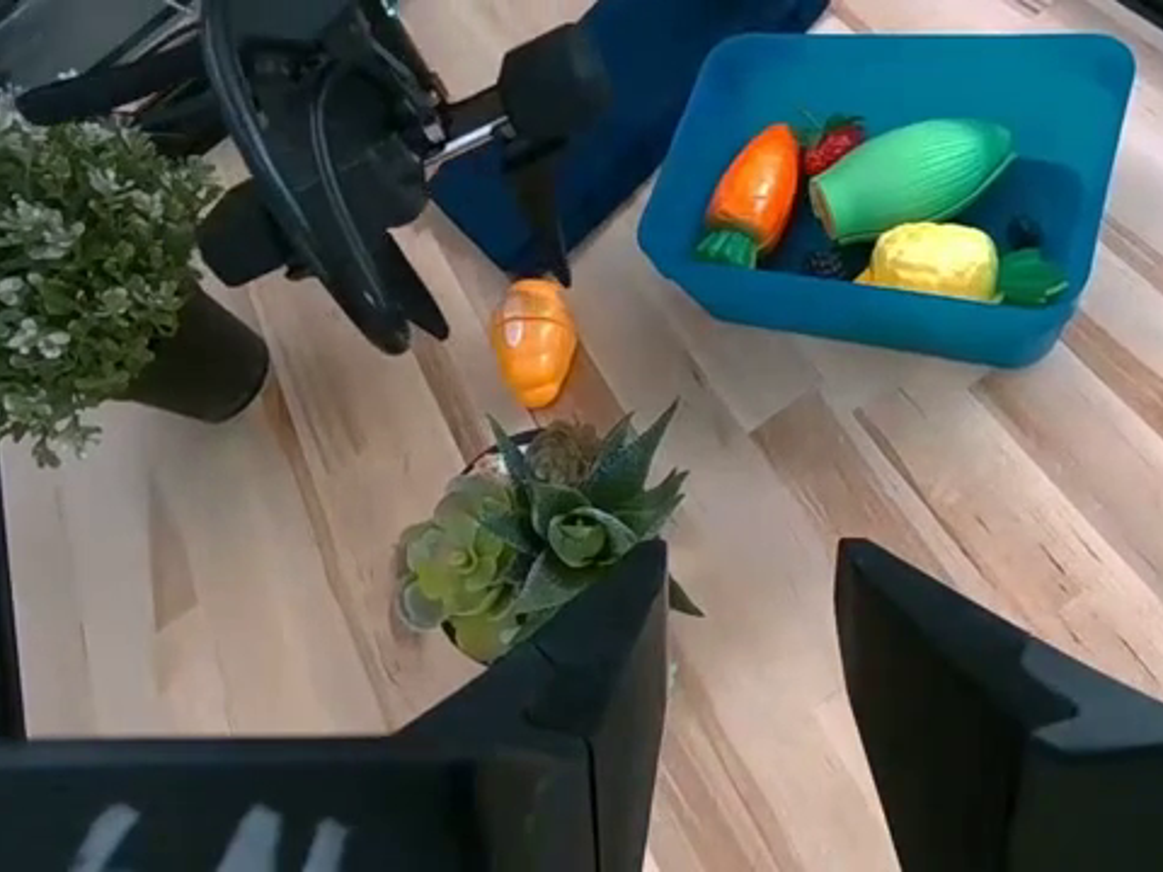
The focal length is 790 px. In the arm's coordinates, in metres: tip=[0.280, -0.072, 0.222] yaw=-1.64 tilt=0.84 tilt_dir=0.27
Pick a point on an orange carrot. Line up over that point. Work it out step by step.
Orange carrot: at (757, 182)
Spot straight below the gripper: (922, 712)
Offset right in the picture ≈ -0.046 m
Offset up in the picture ≈ 0.240 m
Picture right, in the arm's axes = (cos(yaw), sin(yaw)) = (cos(-1.64), sin(-1.64)) = (-0.069, -0.998)
Picture up, in the arm's axes = (-sin(yaw), cos(yaw)) = (0.998, -0.069)
Move = offset right · picture right + offset up · picture up = -0.046 · (-0.069, -0.998) + 0.240 · (0.998, -0.069) = (0.243, 0.029) m
Goal = tip + move = (0.280, -0.072) + (0.243, 0.029) = (0.523, -0.043) m
Length of the move = √(0.243² + 0.029²) = 0.245 m
Lined up already (within 0.02 m)? 0.245 ≥ 0.02, so no
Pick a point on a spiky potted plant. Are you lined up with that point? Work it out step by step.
Spiky potted plant: at (531, 529)
Spot straight below the gripper: (922, 712)
Offset right in the picture ≈ -0.127 m
Offset up in the picture ≈ 0.061 m
Picture right, in the arm's axes = (cos(yaw), sin(yaw)) = (cos(-1.64), sin(-1.64)) = (-0.069, -0.998)
Picture up, in the arm's axes = (-sin(yaw), cos(yaw)) = (0.998, -0.069)
Move = offset right · picture right + offset up · picture up = -0.127 · (-0.069, -0.998) + 0.061 · (0.998, -0.069) = (0.070, 0.123) m
Goal = tip + move = (0.280, -0.072) + (0.070, 0.123) = (0.350, 0.051) m
Length of the move = √(0.070² + 0.123²) = 0.142 m
Lined up (within 0.02 m)? 0.142 ≥ 0.02, so no
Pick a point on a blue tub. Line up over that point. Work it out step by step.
Blue tub: at (866, 303)
Spot straight below the gripper: (922, 712)
Offset right in the picture ≈ 0.000 m
Offset up in the picture ≈ 0.154 m
Picture right, in the arm's axes = (cos(yaw), sin(yaw)) = (cos(-1.64), sin(-1.64)) = (-0.069, -0.998)
Picture up, in the arm's axes = (-sin(yaw), cos(yaw)) = (0.998, -0.069)
Move = offset right · picture right + offset up · picture up = 0.000 · (-0.069, -0.998) + 0.154 · (0.998, -0.069) = (0.154, -0.011) m
Goal = tip + move = (0.280, -0.072) + (0.154, -0.011) = (0.434, -0.083) m
Length of the move = √(0.154² + (-0.011)²) = 0.154 m
Lined up already (within 0.02 m)? 0.154 ≥ 0.02, so no
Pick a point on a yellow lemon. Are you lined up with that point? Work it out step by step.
Yellow lemon: at (934, 255)
Spot straight below the gripper: (922, 712)
Offset right in the picture ≈ 0.029 m
Offset up in the picture ≈ 0.171 m
Picture right, in the arm's axes = (cos(yaw), sin(yaw)) = (cos(-1.64), sin(-1.64)) = (-0.069, -0.998)
Picture up, in the arm's axes = (-sin(yaw), cos(yaw)) = (0.998, -0.069)
Move = offset right · picture right + offset up · picture up = 0.029 · (-0.069, -0.998) + 0.171 · (0.998, -0.069) = (0.169, -0.041) m
Goal = tip + move = (0.280, -0.072) + (0.169, -0.041) = (0.449, -0.113) m
Length of the move = √(0.169² + (-0.041)²) = 0.174 m
Lined up (within 0.02 m)? 0.174 ≥ 0.02, so no
